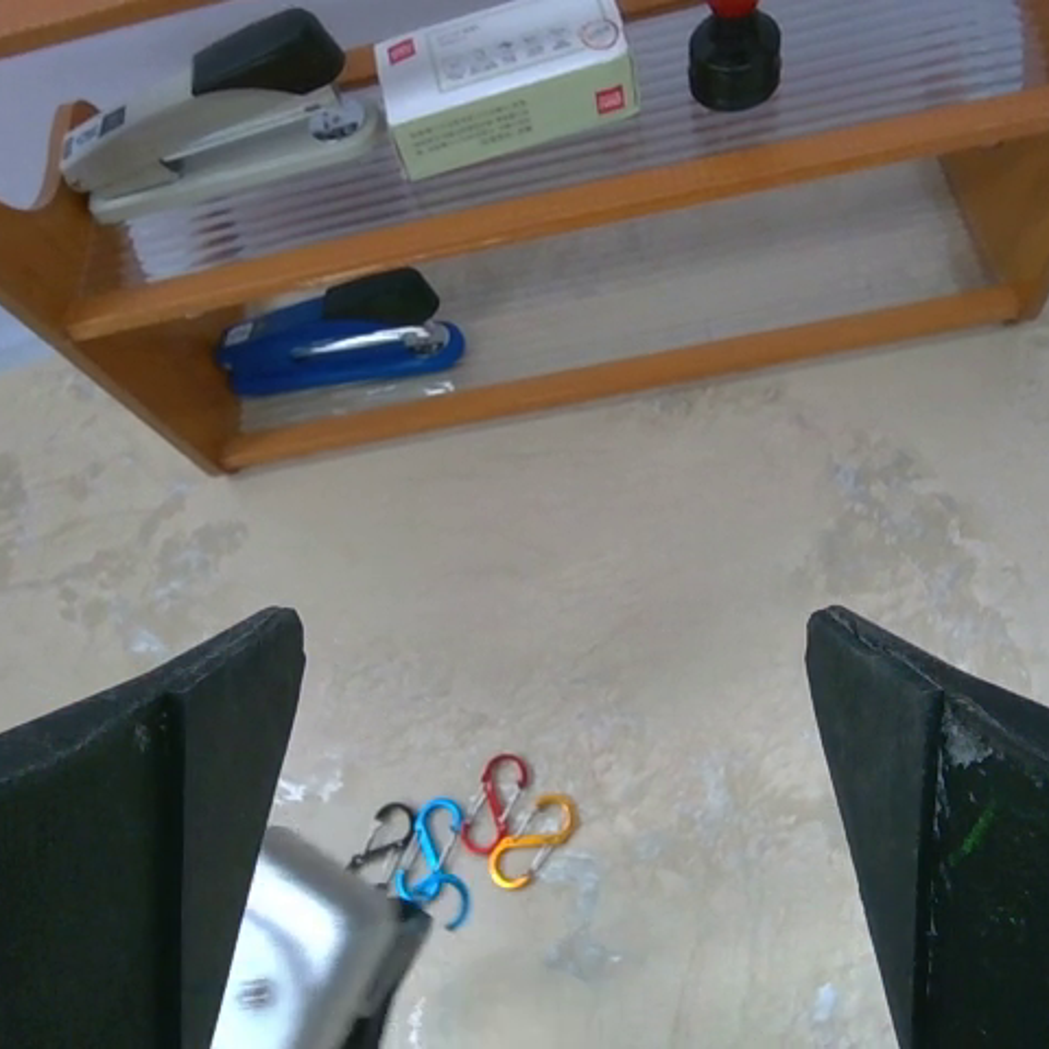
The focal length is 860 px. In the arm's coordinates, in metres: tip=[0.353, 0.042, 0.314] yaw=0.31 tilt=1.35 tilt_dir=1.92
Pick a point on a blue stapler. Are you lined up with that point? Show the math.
Blue stapler: pixel (372, 328)
Going straight down, the gripper lands at: (677, 831)
Offset right in the picture: about -0.156 m
Offset up in the picture: about 0.279 m
Picture right, in the arm's axes = (cos(yaw), sin(yaw)) = (cos(0.31), sin(0.31)) = (0.952, 0.305)
Picture up, in the arm's axes = (-sin(yaw), cos(yaw)) = (-0.305, 0.952)
Move = offset right * picture right + offset up * picture up = -0.156 * (0.952, 0.305) + 0.279 * (-0.305, 0.952) = (-0.234, 0.218) m
Goal = tip + move = (0.353, 0.042) + (-0.234, 0.218) = (0.119, 0.260) m
Length of the move = sqrt((-0.234)^2 + 0.218^2) = 0.320 m
Lined up (within 0.02 m)? 0.320 >= 0.02, so no
